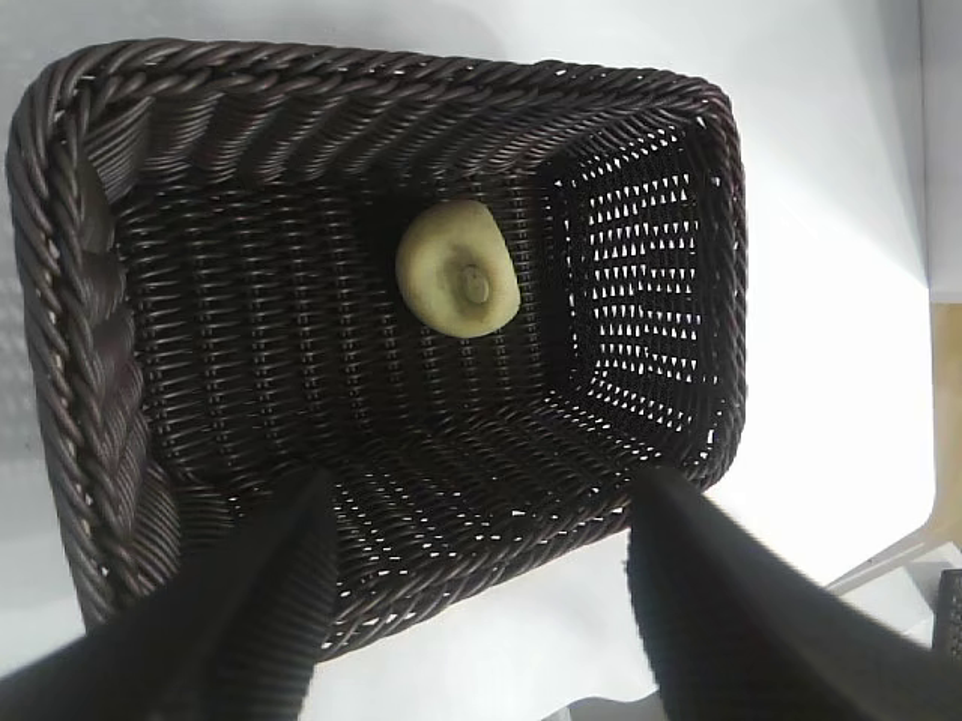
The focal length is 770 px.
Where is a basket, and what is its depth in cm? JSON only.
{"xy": [218, 196], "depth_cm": 31.5}
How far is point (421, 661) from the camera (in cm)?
39.4
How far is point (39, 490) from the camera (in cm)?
28.9
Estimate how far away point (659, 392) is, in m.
0.391
